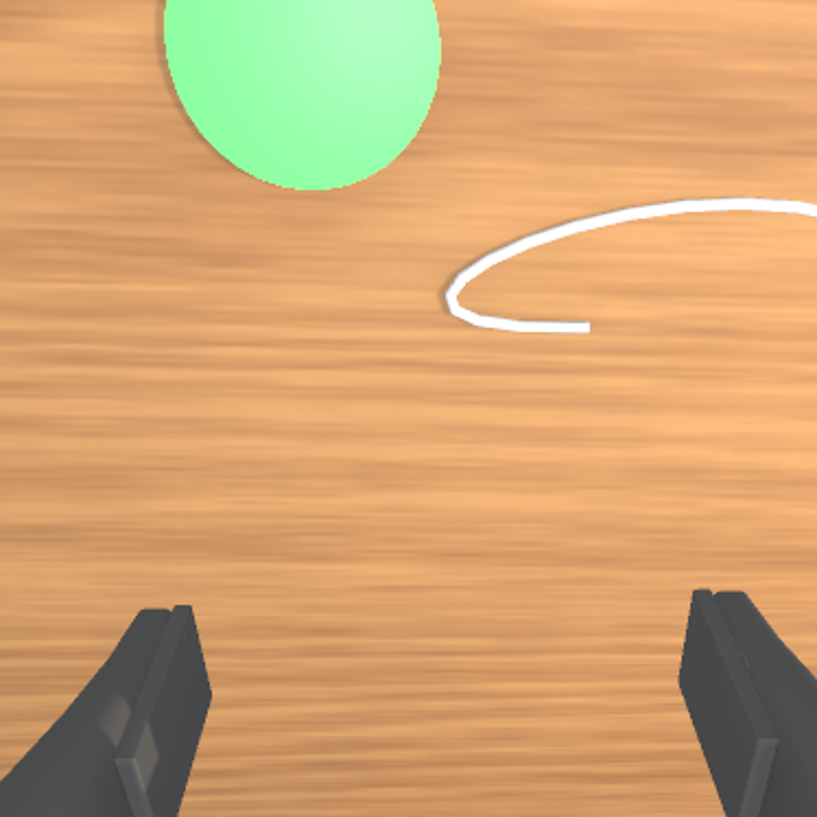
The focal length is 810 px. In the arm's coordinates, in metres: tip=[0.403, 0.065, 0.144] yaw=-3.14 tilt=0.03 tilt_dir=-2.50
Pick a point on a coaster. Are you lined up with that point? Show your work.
Coaster: at (302, 40)
Spot straight below the gripper: (415, 220)
Offset right in the picture ~ -0.036 m
Offset up in the picture ~ 0.064 m
Picture right, in the arm's axes = (cos(yaw), sin(yaw)) = (cos(-3.14), sin(-3.14)) = (-1.000, -0.002)
Picture up, in the arm's axes = (-sin(yaw), cos(yaw)) = (0.002, -1.000)
Move = offset right * picture right + offset up * picture up = -0.036 * (-1.000, -0.002) + 0.064 * (0.002, -1.000) = (0.036, -0.064) m
New position = tip + move = (0.403, 0.065) + (0.036, -0.064) = (0.439, 0.001) m
Length of the move = sqrt(0.036**2 + (-0.064)**2) = 0.073 m
Lined up (within 0.02 m)? 0.073 >= 0.02, so no
